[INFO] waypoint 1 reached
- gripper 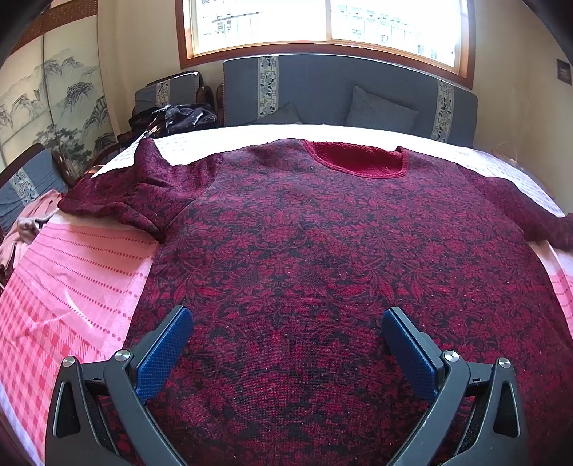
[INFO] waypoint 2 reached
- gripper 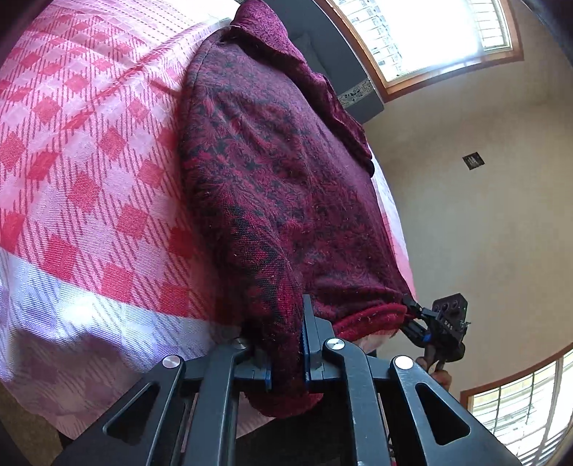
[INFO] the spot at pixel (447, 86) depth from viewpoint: 122.7cm
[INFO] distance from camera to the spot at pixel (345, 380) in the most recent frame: 5.8cm
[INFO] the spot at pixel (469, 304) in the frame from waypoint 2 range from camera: 119.0cm
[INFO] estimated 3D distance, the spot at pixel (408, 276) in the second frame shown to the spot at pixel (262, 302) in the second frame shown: 72.7cm
